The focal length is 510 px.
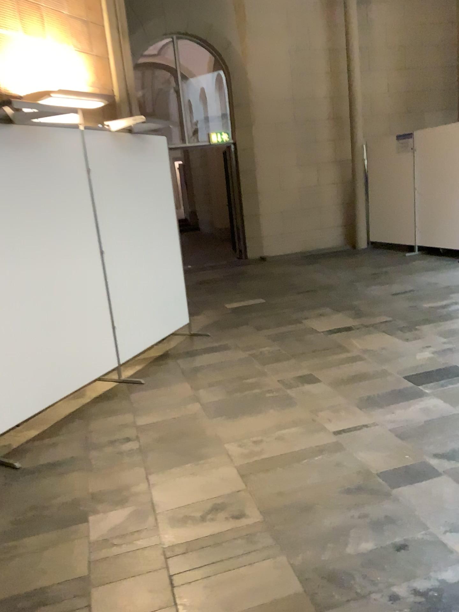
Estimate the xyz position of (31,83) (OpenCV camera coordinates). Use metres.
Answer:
(-1.41, -1.56, 3.59)

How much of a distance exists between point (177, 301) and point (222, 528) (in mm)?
2974

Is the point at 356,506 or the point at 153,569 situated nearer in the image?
the point at 153,569

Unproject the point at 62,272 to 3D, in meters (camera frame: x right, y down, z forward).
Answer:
(-1.16, -0.22, 3.49)

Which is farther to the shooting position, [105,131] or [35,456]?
[105,131]

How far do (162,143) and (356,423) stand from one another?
3081mm

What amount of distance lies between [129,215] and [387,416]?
2.55 metres

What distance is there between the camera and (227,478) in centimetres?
258

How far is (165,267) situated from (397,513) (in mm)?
3158

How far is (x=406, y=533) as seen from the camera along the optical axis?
206 centimetres

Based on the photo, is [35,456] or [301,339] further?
[301,339]

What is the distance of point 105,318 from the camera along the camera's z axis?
12.9 ft

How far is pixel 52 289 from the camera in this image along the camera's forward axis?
3406mm

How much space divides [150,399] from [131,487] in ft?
3.62

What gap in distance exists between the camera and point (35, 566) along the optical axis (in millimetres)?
2109

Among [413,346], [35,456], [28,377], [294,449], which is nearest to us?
[294,449]

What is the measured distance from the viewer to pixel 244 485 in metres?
2.51

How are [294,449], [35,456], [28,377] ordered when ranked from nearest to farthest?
[294,449]
[35,456]
[28,377]

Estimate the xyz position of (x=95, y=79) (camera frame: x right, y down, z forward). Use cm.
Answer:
(-112, -186, 421)

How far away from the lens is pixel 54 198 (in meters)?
3.43

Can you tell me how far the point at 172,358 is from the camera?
14.6ft

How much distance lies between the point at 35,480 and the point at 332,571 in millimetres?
1666

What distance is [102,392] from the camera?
3871 millimetres
